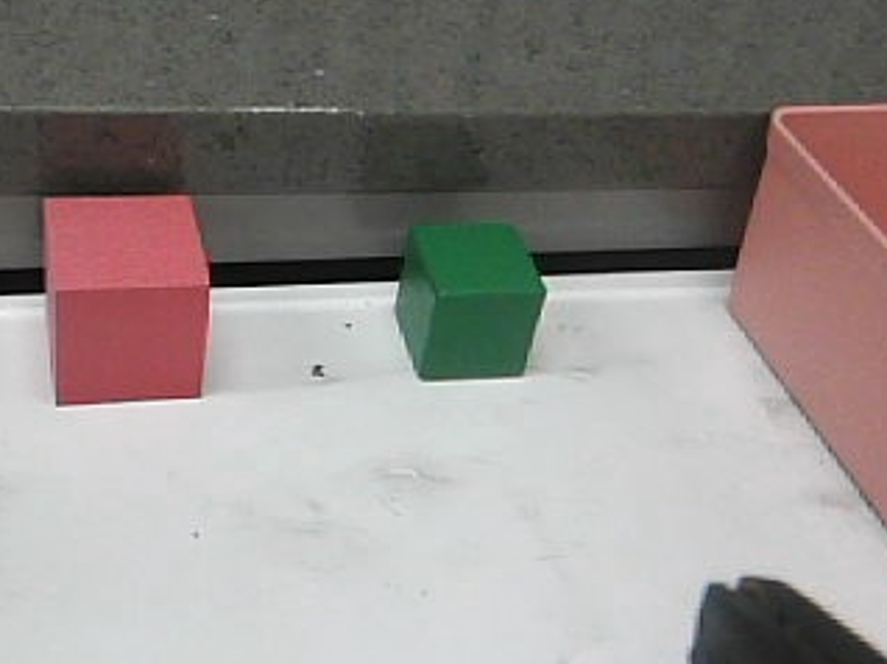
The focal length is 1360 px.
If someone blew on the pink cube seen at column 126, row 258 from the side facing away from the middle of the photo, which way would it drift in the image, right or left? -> right
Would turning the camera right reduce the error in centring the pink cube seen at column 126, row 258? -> no
